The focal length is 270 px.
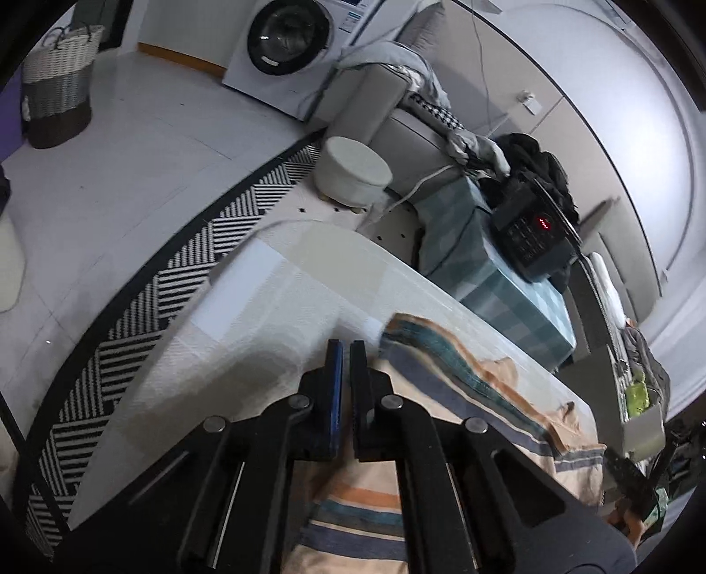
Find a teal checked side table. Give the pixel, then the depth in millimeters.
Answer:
(507, 309), 782 millimeters

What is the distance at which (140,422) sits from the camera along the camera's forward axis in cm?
9.4

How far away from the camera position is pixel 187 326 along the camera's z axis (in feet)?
0.45

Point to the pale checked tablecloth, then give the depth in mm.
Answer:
(264,309), 171 mm

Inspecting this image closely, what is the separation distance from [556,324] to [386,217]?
0.97 metres

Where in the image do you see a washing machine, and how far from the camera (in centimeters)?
(286, 49), 114.7 centimeters

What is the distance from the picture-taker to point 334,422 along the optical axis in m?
0.08

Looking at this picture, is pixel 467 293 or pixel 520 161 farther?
pixel 520 161

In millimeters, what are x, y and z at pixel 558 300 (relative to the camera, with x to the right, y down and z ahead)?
(954, 100, 947)

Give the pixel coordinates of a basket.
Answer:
(58, 83)

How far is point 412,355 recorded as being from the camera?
0.19 metres

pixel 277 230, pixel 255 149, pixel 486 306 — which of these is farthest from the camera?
pixel 255 149

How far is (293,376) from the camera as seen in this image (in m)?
0.16

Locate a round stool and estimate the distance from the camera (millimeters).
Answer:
(353, 172), 1121 millimeters

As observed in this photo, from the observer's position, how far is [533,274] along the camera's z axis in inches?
29.24

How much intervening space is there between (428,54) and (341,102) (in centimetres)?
92.1

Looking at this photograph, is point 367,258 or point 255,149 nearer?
point 367,258

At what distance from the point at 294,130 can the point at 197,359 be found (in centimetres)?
167.8

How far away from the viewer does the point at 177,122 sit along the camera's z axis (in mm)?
1006

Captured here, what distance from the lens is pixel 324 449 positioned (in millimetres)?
70

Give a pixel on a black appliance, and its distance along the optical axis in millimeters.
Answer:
[530,234], 705 millimeters

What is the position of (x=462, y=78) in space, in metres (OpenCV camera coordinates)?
(0.852, -1.469, 1.468)

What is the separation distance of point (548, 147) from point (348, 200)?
1.84 meters
